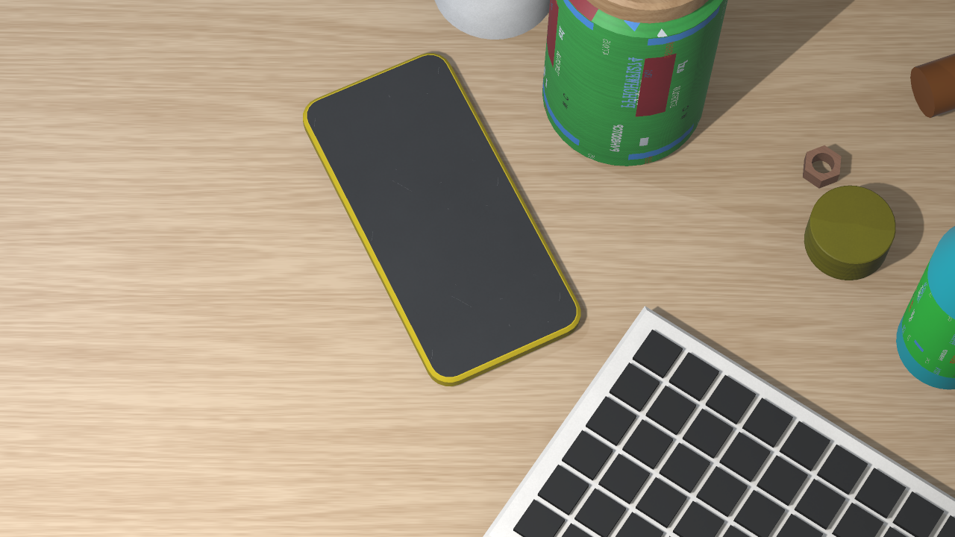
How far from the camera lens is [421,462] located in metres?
1.048

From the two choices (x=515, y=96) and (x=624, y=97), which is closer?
(x=624, y=97)

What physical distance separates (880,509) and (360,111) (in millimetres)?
299

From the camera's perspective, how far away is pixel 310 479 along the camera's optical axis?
1044 mm

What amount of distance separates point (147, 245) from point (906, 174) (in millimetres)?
352

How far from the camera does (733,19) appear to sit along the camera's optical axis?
3.727ft

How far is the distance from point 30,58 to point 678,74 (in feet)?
1.030

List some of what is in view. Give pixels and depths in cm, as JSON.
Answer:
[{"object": "phone", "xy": [441, 219], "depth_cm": 108.4}, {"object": "nut", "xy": [824, 156], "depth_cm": 110.3}]

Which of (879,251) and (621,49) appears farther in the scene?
(879,251)

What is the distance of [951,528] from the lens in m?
1.022

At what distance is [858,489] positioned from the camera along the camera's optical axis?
3.383ft

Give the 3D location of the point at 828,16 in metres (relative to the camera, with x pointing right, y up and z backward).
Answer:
(0.168, 0.120, -1.137)

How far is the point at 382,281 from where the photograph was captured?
1077mm

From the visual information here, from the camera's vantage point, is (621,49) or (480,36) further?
(480,36)

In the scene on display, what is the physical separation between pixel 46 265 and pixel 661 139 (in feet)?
0.935

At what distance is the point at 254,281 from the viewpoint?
108.0cm

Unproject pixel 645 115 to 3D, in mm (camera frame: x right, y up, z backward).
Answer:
(74, 67, -1052)

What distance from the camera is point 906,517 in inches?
40.29
